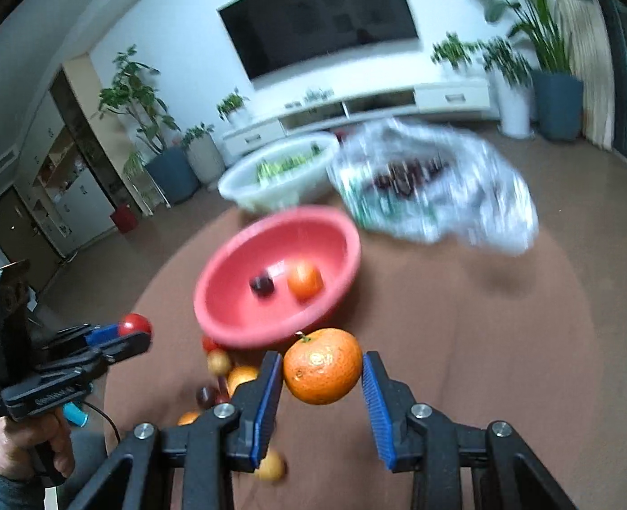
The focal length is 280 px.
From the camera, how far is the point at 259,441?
0.065 m

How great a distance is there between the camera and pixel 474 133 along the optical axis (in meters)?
1.618

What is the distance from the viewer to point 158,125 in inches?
80.07

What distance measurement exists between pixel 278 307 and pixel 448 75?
1922 mm

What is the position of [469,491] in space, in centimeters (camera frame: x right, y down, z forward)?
(10.2, 14.9, 10.6)

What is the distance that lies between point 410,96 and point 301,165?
5.661 ft

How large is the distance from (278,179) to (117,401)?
1.328ft

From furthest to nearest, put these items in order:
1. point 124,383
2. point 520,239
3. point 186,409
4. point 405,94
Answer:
point 405,94 > point 124,383 > point 186,409 > point 520,239

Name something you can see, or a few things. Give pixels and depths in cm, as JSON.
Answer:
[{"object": "orange", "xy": [322, 366], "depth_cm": 10.4}]

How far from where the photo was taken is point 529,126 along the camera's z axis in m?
1.366

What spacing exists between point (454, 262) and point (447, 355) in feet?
0.377

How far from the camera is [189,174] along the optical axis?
2332 millimetres

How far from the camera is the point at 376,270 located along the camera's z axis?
309 mm

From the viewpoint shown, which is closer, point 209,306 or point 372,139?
point 209,306

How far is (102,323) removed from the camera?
145.5 cm

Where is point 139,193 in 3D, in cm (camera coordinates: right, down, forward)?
(-189.2, -72.9, 254.7)

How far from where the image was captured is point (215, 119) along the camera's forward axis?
7.005 ft

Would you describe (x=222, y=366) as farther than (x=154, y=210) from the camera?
No
